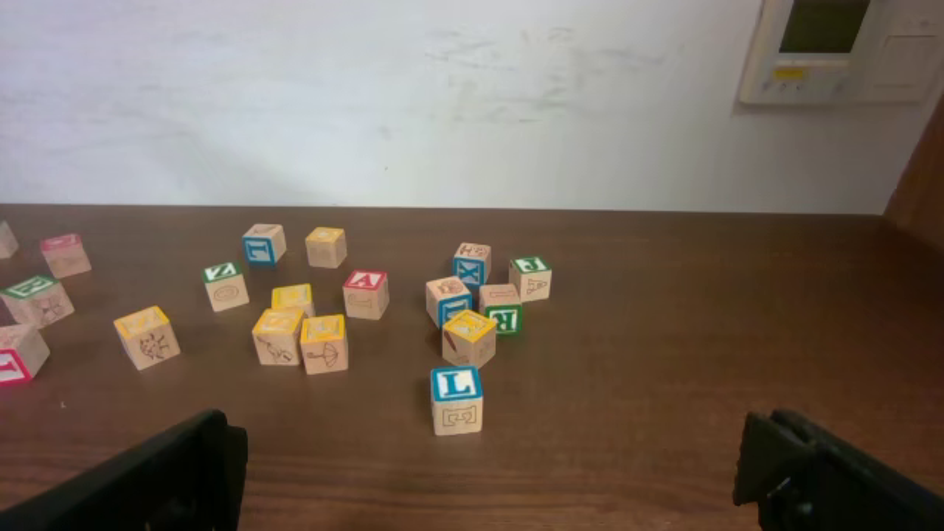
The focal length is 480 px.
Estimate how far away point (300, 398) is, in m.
0.333
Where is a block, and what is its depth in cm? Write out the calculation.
Pixel: (457, 384)
Opposite edges: (455, 368), (459, 433)
Apparent size = sqrt((459 - 455)**2 + (433 - 368)**2) = 65 px
Physical size ~ 4.1 cm
Distance = focal length * physical size / apparent size = 480 * 4.1 / 65 = 30.3 cm
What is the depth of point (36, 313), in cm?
39.3
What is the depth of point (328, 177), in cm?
61.3
